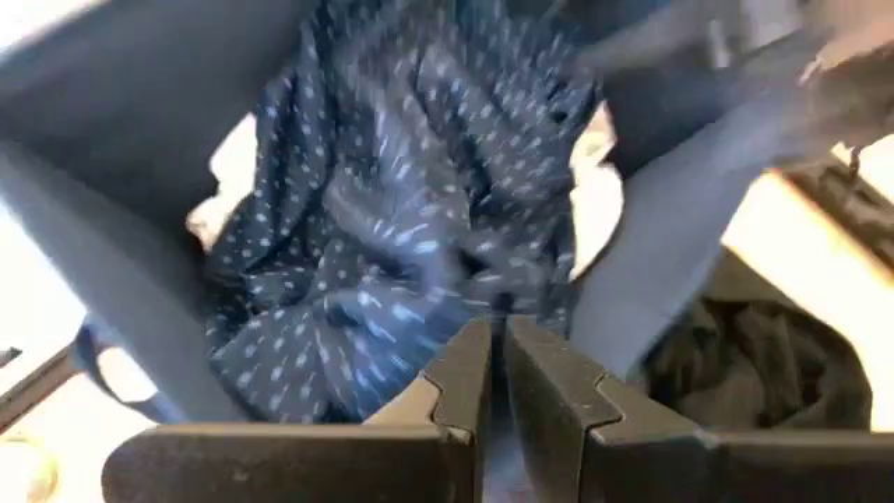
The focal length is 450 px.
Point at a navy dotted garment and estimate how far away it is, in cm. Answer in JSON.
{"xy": [398, 235], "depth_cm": 26.5}
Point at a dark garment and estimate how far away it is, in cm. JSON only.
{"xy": [752, 369], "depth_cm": 37.2}
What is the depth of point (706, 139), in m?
0.293
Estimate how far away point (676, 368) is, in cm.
35.7
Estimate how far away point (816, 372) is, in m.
0.376
